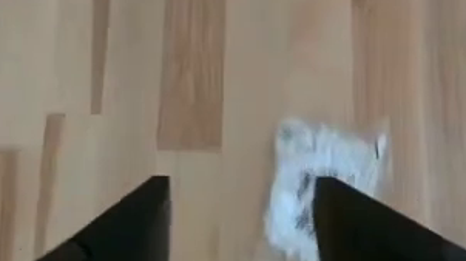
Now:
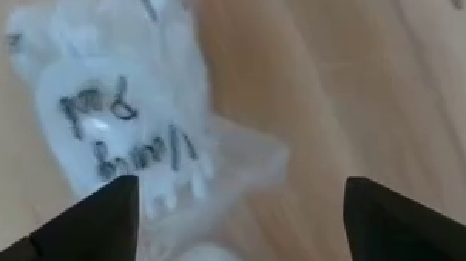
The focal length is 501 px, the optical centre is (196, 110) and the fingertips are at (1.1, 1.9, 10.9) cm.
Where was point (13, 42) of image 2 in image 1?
[286, 133]
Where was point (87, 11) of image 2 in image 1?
[342, 138]
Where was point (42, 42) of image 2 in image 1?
[310, 141]
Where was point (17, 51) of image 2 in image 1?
[289, 139]
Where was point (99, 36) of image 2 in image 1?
[347, 152]
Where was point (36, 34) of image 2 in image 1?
[306, 136]
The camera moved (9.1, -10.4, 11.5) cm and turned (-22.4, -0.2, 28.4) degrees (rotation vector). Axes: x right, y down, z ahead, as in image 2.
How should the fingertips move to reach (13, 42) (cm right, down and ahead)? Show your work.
Same point in image 1: (286, 133)
Lens distortion: small
Without the rotation = (286, 133) rotated by (22.4, 0.2, -28.4) degrees = (244, -113)
Shift in x = 244 − 13 = 231 px
Pixels from centre = 244 − 196 = 48 px
Depth = (focal length × move right − pixels from centre × move ahead) ÷ shift = (501 × 9.1 − 48 × 11.5) ÷ 231 = (4559.1 − 552) ÷ 231 = 4007.1 ÷ 231 = 17.3 cm
Right of the camera = (x − centre x) × depth ÷ focal length = (13 − 196) × 17.3 ÷ 501 = -6.3 cm
Down from the camera = (y − centre y) × depth ÷ focal length = (42 − 110) × 17.3 ÷ 501 = -2.3 cm
From the fingertips = (right, down, depth) − fingertips = (-6.3, -2.3, 17.3) − (1.1, 1.9, 10.9) = (-7.4, -4.2, 6.4) cm
Is that point where the fingertips would close? no
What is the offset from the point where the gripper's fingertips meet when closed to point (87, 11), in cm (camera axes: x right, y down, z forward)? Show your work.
Same point in image 1: (342, 138)
Lens distortion: small
Without the rotation = (342, 138) rotated by (22.4, 0.2, -28.4) degrees = (301, -139)
Shift in x = 301 − 87 = 214 px
Pixels from centre = 301 − 196 = 105 px
Depth = (focal length × move right − pixels from centre × move ahead) ÷ shift = (501 × 9.1 − 105 × 11.5) ÷ 214 = (4559.1 − 1207.5) ÷ 214 = 3351.6 ÷ 214 = 15.7 cm
Right of the camera = (x − centre x) × depth ÷ focal length = (87 − 196) × 15.7 ÷ 501 = -3.4 cm
Down from the camera = (y − centre y) × depth ÷ focal length = (11 − 110) × 15.7 ÷ 501 = -3.1 cm
From the fingertips = (right, down, depth) − fingertips = (-3.4, -3.1, 15.7) − (1.1, 1.9, 10.9) = (-4.5, -5.0, 4.8) cm
Is that point where the fingertips would close? no
